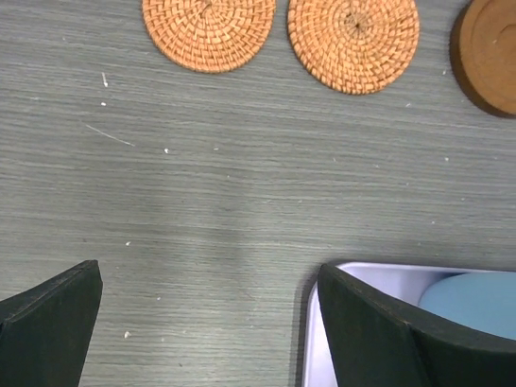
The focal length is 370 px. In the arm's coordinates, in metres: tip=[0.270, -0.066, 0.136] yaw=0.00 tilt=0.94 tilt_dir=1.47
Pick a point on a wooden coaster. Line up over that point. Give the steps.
Wooden coaster: pixel (206, 35)
Going straight down, the gripper lands at: (187, 260)
Offset right in the image ≈ 0.011 m
Offset up in the image ≈ 0.164 m
Image right, in the arm's axes = (cos(yaw), sin(yaw)) = (cos(0.00), sin(0.00)) = (1.000, 0.000)
Image up, in the arm's axes = (-sin(yaw), cos(yaw)) = (0.000, 1.000)
Move = offset right × image right + offset up × image up = 0.011 × (1.000, 0.000) + 0.164 × (0.000, 1.000) = (0.011, 0.164) m
Goal = tip + move = (0.270, -0.066) + (0.011, 0.164) = (0.281, 0.098) m
Distance to move = √(0.011² + 0.164²) = 0.164 m
Lined up before the move (within 0.02 m)? 0.164 ≥ 0.02, so no
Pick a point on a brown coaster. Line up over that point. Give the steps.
Brown coaster: pixel (355, 44)
Going straight down, the gripper lands at: (187, 260)
Offset right in the image ≈ 0.127 m
Offset up in the image ≈ 0.167 m
Image right, in the arm's axes = (cos(yaw), sin(yaw)) = (cos(0.00), sin(0.00)) = (1.000, 0.000)
Image up, in the arm's axes = (-sin(yaw), cos(yaw)) = (0.000, 1.000)
Move = offset right × image right + offset up × image up = 0.127 × (1.000, 0.000) + 0.167 × (0.000, 1.000) = (0.127, 0.167) m
Goal = tip + move = (0.270, -0.066) + (0.127, 0.167) = (0.397, 0.101) m
Distance to move = √(0.127² + 0.167²) = 0.210 m
Lined up before the move (within 0.02 m)? 0.210 ≥ 0.02, so no
